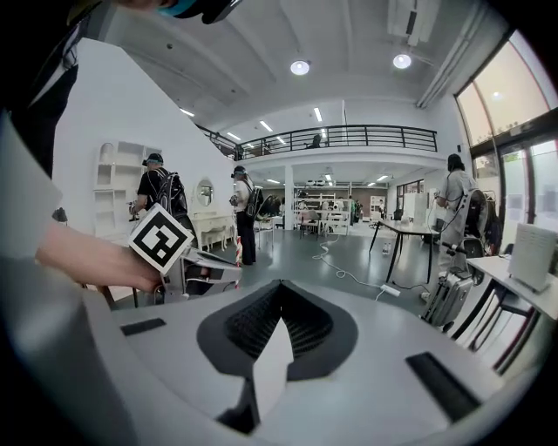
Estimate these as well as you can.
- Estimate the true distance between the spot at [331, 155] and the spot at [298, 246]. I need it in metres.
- I'd say 3.425 metres.
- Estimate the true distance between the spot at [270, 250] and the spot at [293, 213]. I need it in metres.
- I'd say 2.616 metres.
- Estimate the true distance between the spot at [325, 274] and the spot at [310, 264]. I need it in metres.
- I'd say 0.435 metres.
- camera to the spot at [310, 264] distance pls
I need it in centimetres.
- Its depth is about 235.8 centimetres.
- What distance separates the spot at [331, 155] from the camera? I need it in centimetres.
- 430.3 centimetres, roughly.
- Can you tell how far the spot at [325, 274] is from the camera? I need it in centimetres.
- It's 195.4 centimetres away.
